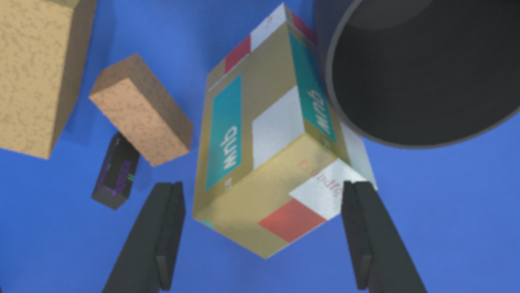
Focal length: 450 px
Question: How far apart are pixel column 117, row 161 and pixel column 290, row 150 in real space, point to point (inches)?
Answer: 5.8 inches

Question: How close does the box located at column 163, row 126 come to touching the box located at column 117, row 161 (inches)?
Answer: 0.3 inches

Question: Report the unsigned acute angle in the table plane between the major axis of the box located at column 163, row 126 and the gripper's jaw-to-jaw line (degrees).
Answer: 64°

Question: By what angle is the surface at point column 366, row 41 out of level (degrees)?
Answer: 82°

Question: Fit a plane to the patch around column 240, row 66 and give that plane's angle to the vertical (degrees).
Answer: 0°

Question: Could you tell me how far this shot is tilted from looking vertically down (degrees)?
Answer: 42°

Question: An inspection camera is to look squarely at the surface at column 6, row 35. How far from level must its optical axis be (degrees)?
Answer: 90°

